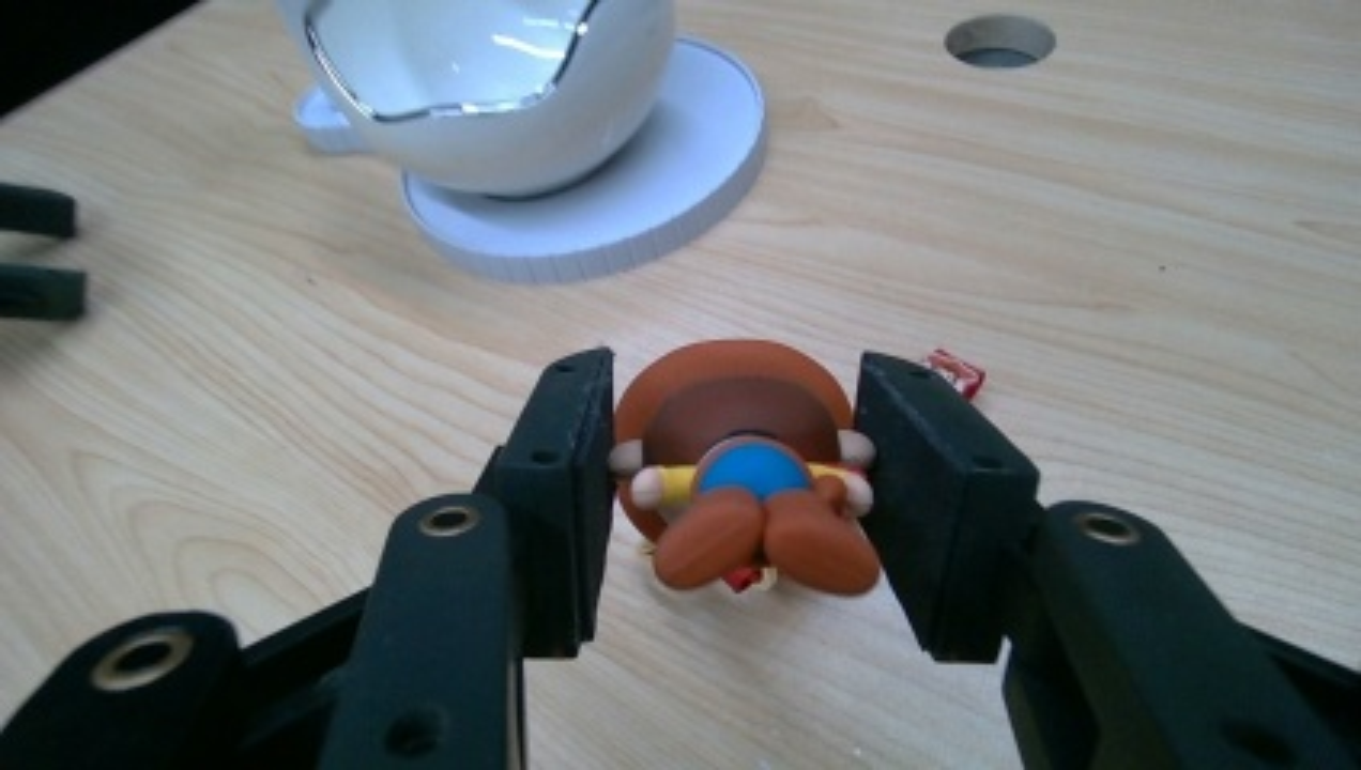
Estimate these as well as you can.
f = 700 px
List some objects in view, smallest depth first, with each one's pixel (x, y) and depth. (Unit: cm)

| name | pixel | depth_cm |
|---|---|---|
| small red wrapper | [961, 373] | 21.1 |
| white round coaster | [698, 152] | 29.3 |
| white ceramic cup | [489, 97] | 31.3 |

